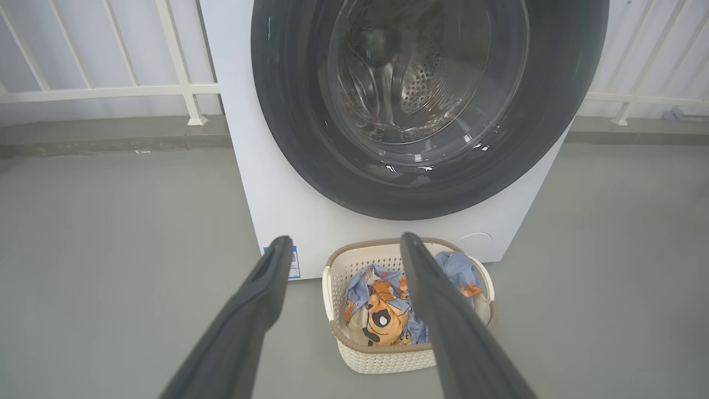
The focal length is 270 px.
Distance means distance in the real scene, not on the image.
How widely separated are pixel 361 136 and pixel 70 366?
678mm

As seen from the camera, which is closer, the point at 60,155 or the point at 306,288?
the point at 306,288

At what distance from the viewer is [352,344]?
407 millimetres

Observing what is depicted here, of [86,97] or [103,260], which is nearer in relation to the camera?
[103,260]

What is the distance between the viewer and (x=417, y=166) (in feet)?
1.618

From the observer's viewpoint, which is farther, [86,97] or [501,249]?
[86,97]

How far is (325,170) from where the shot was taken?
1.425 ft

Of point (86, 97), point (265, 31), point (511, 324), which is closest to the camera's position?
point (265, 31)

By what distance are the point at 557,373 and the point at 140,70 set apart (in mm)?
1570

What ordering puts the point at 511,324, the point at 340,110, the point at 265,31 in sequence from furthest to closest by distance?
1. the point at 511,324
2. the point at 340,110
3. the point at 265,31

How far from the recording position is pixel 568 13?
33.7cm

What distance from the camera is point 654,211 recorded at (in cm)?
91.4

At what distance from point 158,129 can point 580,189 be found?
5.567 feet

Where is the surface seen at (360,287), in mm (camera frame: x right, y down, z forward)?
(13, 190, 547)

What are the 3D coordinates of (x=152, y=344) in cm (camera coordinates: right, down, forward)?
(-39.0, 29.4, 51.1)

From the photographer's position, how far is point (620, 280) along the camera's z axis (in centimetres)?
67.3

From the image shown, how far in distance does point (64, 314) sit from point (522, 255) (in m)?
1.092

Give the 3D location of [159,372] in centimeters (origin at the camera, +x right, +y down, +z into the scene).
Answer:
(-34.9, 32.2, 47.1)

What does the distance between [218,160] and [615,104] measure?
1.880 meters

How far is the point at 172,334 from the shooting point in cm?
52.7

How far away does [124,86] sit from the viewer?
1067 millimetres

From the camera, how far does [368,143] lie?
46.2 centimetres

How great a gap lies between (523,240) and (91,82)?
65.21 inches
